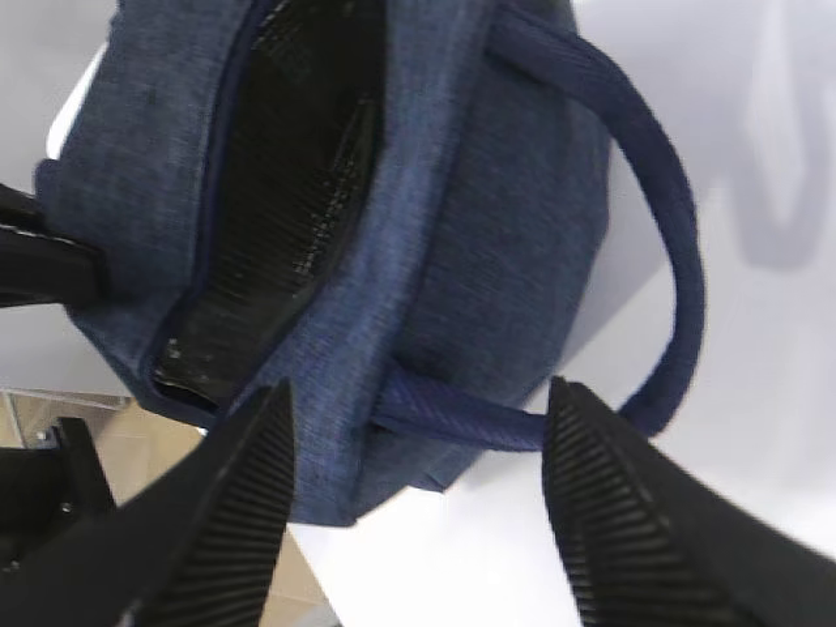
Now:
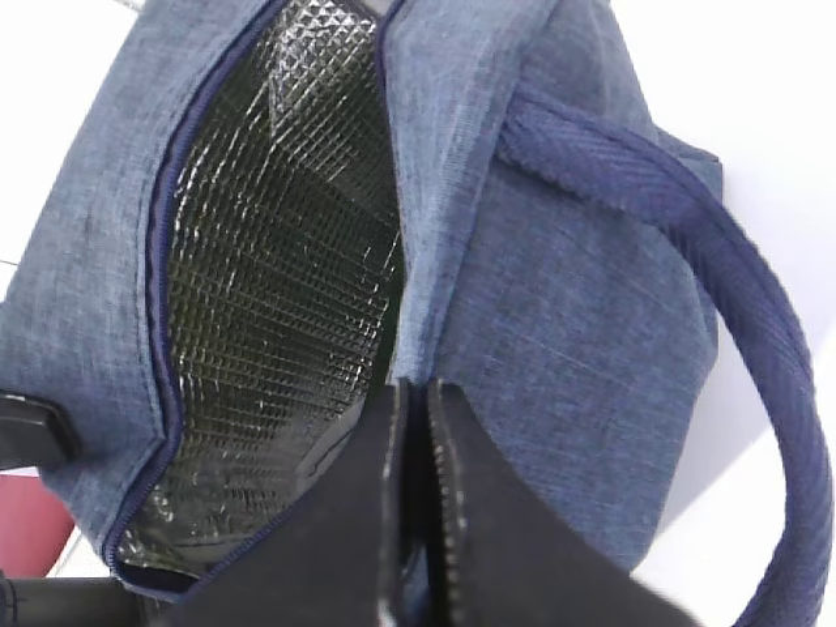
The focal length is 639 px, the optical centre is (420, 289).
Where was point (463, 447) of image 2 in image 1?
on the gripper
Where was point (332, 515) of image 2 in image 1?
on the gripper
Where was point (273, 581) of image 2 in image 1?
on the gripper
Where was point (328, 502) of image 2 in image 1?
on the gripper
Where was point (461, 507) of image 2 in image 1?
on the gripper
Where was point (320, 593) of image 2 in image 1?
on the gripper
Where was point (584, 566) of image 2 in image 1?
on the gripper
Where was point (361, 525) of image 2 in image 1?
on the gripper
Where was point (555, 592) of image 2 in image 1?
on the gripper
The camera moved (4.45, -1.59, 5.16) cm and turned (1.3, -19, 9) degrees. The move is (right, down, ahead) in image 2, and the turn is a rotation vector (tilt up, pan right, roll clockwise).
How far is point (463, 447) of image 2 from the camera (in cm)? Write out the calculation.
Same point in image 1: it moves with the camera, so can't triangulate
Depth ~ 8.8 cm
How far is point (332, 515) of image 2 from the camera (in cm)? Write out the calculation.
Same point in image 1: it moves with the camera, so can't triangulate
Depth ~ 7.6 cm
